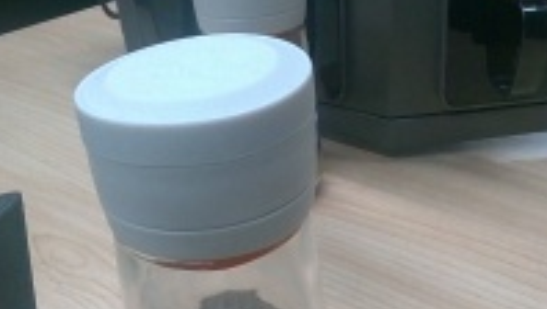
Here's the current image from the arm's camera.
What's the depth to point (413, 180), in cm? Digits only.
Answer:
37.3
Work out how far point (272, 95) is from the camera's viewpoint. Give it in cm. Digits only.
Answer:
13.6
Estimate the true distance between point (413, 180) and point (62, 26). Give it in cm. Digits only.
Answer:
57.8
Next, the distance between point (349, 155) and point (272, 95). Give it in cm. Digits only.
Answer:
27.4
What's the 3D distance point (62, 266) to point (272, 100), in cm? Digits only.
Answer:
23.0
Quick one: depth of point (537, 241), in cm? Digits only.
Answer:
31.1
